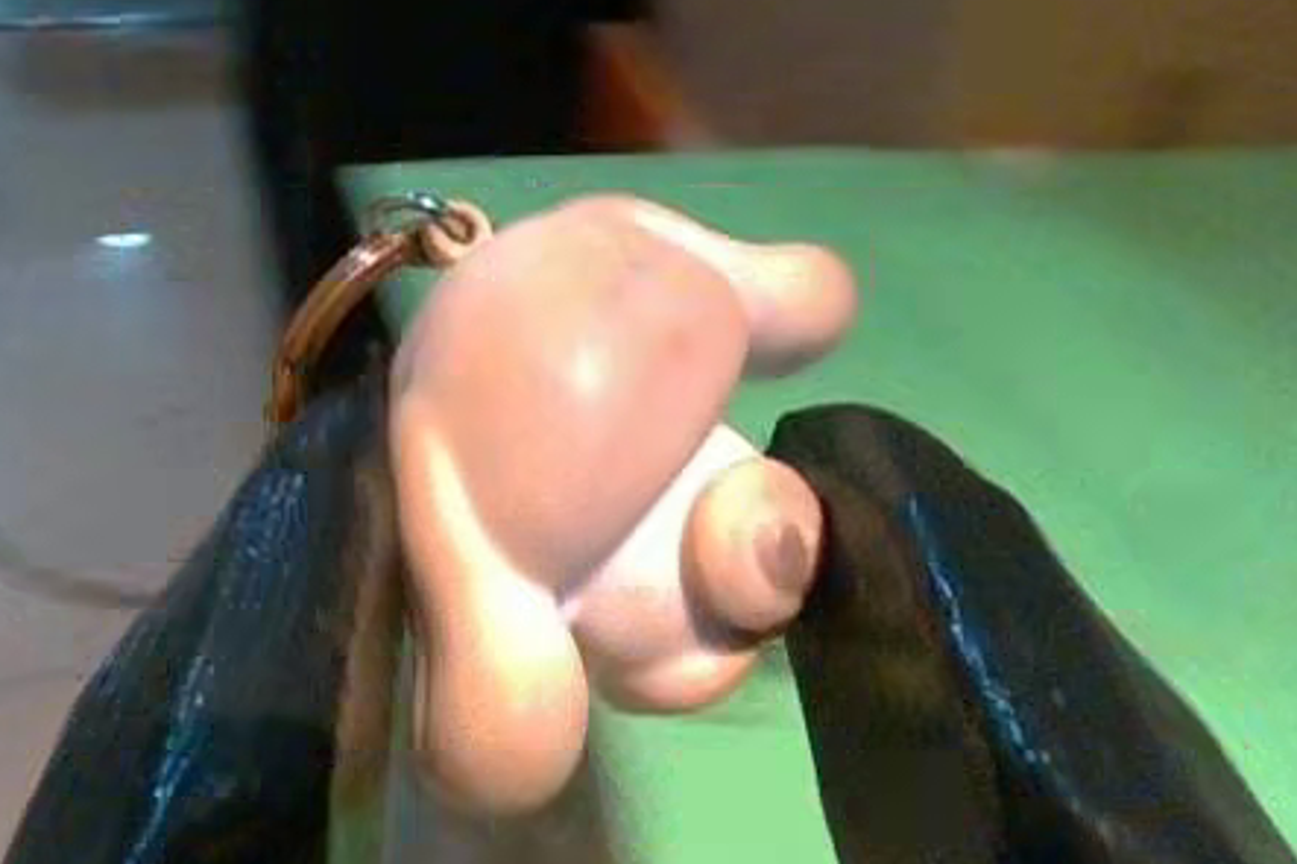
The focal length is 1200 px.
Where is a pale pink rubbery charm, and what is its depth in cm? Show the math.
Pixel: (584, 478)
Edge pixels: (558, 792), (644, 204)
Span in the image = √((644 - 558)² + (792 - 204)²) = 594 px
Real span ≈ 4.4 cm
Distance = focal length × real span / span in the image = 1200 × 4.4 / 594 = 8.9 cm
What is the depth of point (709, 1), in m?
0.818
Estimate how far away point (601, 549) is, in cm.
8.4
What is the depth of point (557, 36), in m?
0.939
